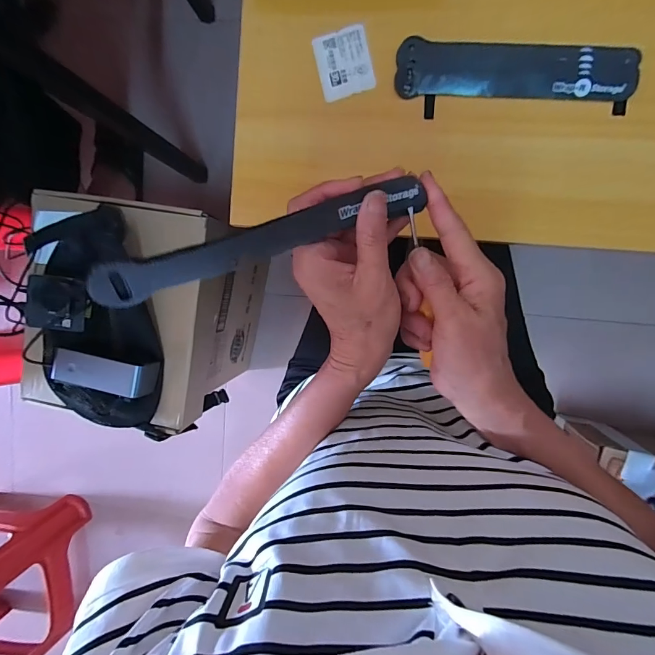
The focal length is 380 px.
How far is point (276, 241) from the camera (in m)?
0.199
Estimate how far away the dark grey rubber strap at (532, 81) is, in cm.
33.7
